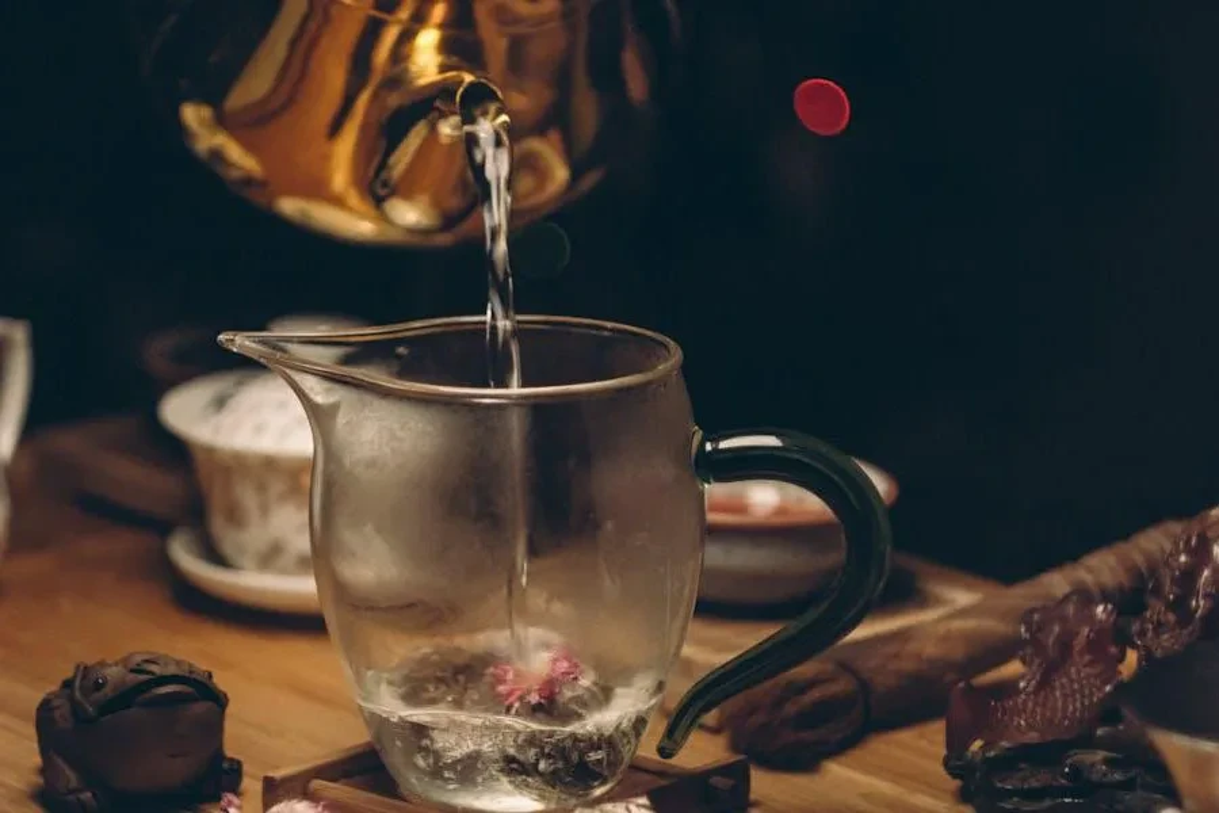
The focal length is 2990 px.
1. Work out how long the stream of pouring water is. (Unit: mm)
137 millimetres
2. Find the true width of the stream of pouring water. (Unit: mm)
7 millimetres
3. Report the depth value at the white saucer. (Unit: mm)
876 millimetres
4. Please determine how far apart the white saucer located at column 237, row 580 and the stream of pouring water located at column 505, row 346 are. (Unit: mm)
172 millimetres
